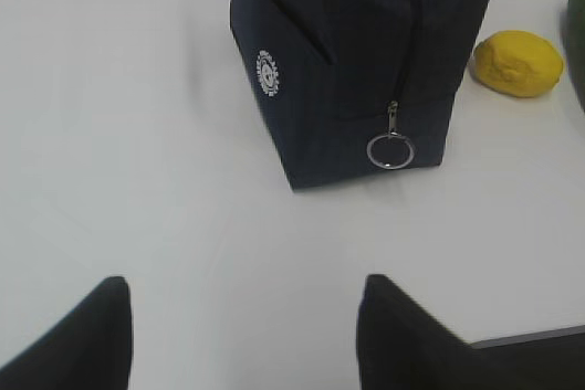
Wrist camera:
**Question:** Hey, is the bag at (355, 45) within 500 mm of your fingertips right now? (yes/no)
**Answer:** Yes

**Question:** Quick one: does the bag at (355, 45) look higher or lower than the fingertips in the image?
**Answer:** Higher

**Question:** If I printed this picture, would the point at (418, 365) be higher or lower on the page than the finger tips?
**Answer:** Lower

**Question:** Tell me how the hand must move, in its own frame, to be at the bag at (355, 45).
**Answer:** Right by 67 mm, up by 27 mm, forward by 220 mm

